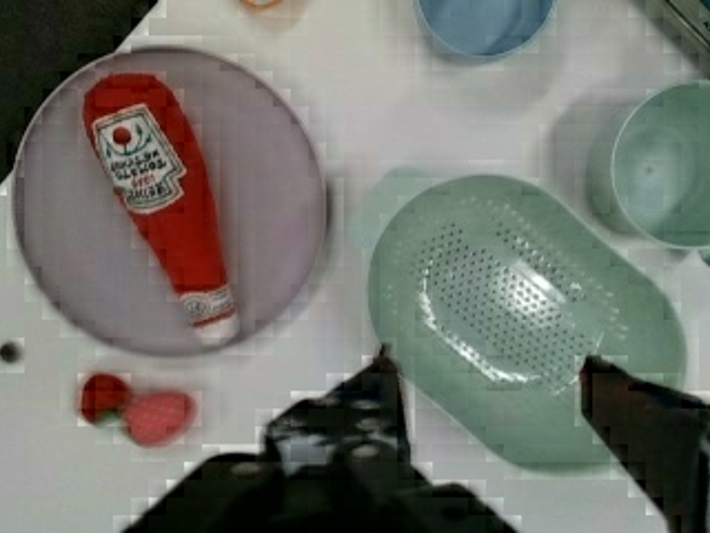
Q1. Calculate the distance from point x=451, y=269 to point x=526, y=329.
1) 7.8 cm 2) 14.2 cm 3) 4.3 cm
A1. 1)

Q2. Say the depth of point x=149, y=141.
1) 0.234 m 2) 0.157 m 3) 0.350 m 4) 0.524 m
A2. 4)

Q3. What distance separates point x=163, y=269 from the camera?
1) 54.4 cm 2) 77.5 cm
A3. 1)

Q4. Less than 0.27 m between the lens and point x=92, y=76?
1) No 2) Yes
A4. 1)

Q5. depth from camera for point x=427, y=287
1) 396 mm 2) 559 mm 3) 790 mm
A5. 2)

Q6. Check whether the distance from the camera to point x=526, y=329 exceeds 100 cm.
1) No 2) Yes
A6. 1)

